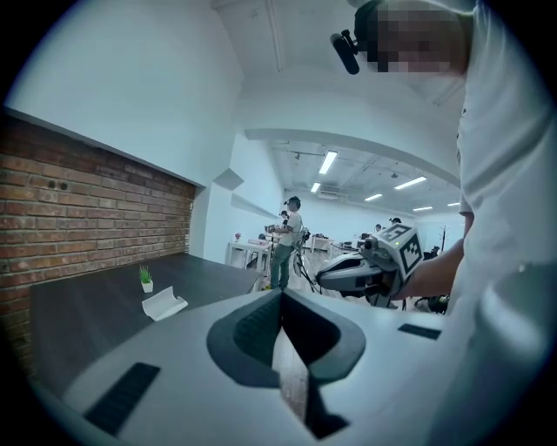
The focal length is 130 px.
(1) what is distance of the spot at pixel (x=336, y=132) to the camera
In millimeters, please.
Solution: 1114 mm
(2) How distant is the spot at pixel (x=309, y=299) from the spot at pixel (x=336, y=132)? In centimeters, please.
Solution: 151.5 cm
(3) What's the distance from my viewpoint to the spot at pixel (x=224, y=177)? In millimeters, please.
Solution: 1201 mm
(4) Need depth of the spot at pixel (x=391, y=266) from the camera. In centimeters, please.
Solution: 16.5 cm
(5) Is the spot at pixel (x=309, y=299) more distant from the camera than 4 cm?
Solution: yes
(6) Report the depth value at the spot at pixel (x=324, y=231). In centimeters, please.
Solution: 467.2 cm
